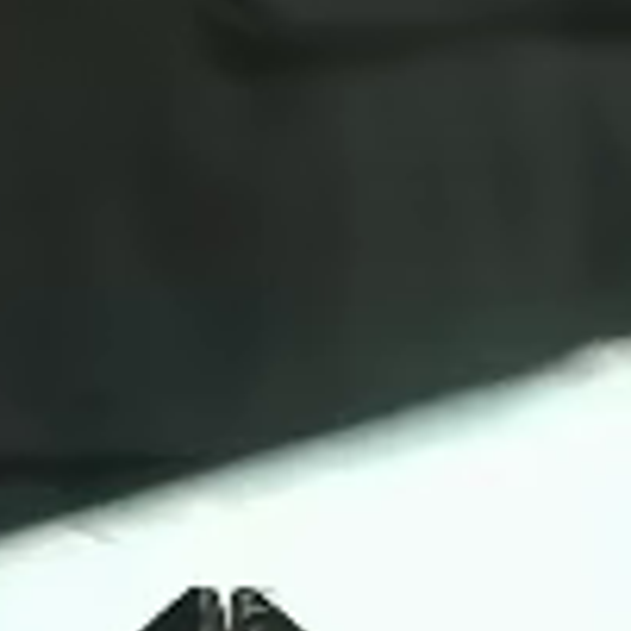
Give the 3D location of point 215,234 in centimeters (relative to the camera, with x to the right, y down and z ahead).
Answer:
(-2.1, -1.7, 31.7)

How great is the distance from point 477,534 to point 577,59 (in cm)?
11.9

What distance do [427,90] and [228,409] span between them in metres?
0.088

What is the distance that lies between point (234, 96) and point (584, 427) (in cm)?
13.9

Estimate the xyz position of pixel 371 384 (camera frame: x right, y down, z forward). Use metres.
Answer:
(0.013, 0.016, 0.345)

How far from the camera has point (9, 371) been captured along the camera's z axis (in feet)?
0.959

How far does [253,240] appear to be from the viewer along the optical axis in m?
0.322

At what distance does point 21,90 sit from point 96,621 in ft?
0.371

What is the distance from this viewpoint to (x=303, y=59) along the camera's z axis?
32.8cm

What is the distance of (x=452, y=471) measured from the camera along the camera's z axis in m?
0.372

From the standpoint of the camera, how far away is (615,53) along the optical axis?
379 millimetres

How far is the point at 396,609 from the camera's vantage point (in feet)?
1.190

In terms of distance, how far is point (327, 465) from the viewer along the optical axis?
1.151 ft

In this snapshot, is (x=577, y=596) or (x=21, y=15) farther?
(x=577, y=596)

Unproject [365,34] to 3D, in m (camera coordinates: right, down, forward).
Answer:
(0.011, -0.062, 0.337)

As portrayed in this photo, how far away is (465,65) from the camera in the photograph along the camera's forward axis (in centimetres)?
35.3

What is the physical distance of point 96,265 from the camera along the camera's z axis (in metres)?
0.302

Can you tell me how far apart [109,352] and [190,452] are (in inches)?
1.30

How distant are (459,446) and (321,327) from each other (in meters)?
0.060
